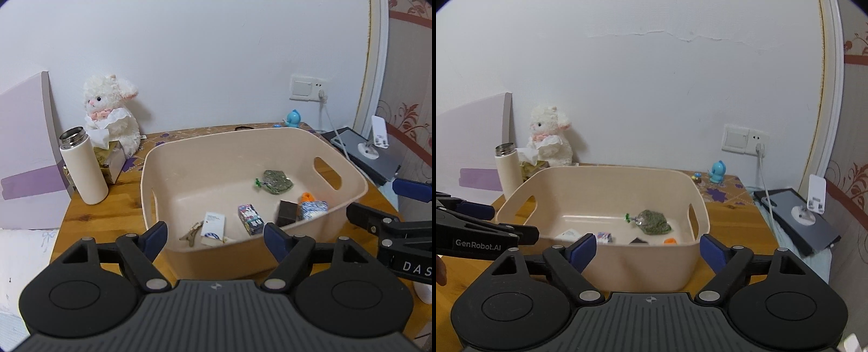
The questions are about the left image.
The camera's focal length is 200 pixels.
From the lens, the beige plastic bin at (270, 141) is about thirty-six centimetres away.
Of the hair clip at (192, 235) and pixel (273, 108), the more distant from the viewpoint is pixel (273, 108).
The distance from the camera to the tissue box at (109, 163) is thirty-nine centimetres.
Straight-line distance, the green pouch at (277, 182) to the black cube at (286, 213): nine centimetres.
